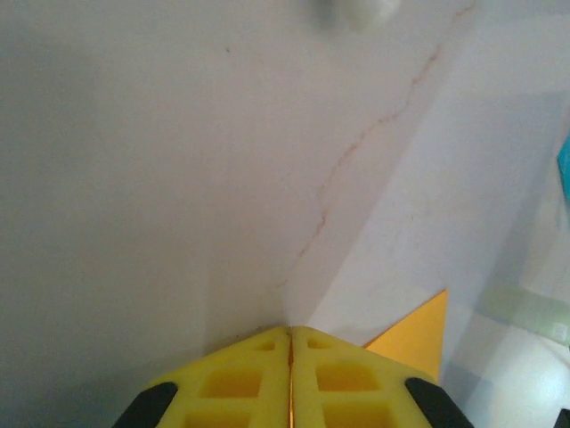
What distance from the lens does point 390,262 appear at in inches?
4.68

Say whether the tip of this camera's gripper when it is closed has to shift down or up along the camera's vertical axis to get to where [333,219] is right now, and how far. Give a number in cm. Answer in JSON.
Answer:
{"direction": "up", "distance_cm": 3.3}

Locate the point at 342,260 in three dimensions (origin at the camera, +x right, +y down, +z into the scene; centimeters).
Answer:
(1.7, 1.4, 10.3)

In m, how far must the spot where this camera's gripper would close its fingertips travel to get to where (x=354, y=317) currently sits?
0.028

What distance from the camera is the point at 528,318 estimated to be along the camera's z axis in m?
0.246

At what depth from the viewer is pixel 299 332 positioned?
0.085m

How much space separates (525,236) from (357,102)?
0.168 meters

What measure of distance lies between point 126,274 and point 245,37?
5.1 centimetres

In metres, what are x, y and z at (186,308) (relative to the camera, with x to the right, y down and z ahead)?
(-0.021, 0.020, 0.074)

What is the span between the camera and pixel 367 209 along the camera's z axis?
0.342ft

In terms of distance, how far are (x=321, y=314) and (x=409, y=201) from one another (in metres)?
0.048

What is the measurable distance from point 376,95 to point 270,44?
3.6cm

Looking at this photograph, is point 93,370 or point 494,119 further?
point 494,119

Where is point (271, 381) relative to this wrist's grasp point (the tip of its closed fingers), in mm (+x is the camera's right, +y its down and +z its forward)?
(-4, -4, -29)

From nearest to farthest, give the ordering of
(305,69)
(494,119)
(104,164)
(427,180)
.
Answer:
(104,164) → (305,69) → (427,180) → (494,119)

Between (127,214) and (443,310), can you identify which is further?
(443,310)

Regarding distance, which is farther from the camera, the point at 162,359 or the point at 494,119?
the point at 494,119

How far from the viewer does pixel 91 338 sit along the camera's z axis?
63 millimetres

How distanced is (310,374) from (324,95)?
0.202 feet

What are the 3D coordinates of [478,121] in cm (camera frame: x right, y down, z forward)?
(7.5, -3.6, 13.5)

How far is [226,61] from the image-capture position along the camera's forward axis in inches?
2.64

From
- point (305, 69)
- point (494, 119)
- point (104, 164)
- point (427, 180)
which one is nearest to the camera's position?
point (104, 164)

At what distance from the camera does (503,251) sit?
184 mm

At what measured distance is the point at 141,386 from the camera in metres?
0.072

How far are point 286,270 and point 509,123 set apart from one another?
129 mm

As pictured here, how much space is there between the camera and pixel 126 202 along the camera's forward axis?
0.062 m

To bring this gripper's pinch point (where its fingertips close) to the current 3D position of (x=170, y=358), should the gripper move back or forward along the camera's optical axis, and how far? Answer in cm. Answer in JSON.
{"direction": "back", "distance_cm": 1.9}
